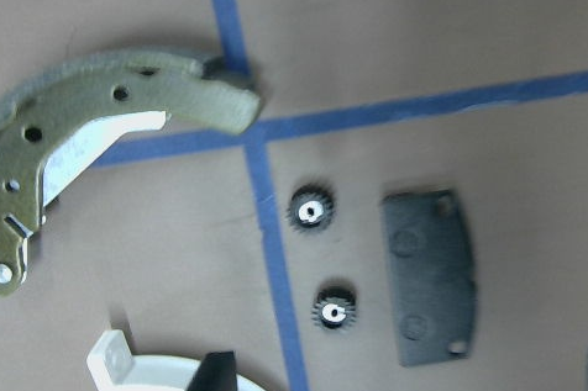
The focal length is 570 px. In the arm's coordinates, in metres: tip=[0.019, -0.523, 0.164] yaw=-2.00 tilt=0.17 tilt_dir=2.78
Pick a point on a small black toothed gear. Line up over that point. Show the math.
Small black toothed gear: pixel (311, 209)
Going straight down, the gripper lands at: (382, 189)
Gap right in the picture ≈ -0.037 m
Gap up in the picture ≈ -0.009 m
Picture right, in the arm's axes = (cos(yaw), sin(yaw)) = (cos(-2.00), sin(-2.00)) = (-0.416, -0.909)
Picture up, in the arm's axes = (-sin(yaw), cos(yaw)) = (0.909, -0.416)
Move = gap right * picture right + gap up * picture up = -0.037 * (-0.416, -0.909) + (-0.009) * (0.909, -0.416) = (0.007, 0.037) m
Goal = tip + move = (0.019, -0.523) + (0.007, 0.037) = (0.026, -0.486) m
Distance to move = sqrt(0.007^2 + 0.037^2) = 0.038 m
Lined up to begin with (within 0.02 m)? 0.038 >= 0.02, so no
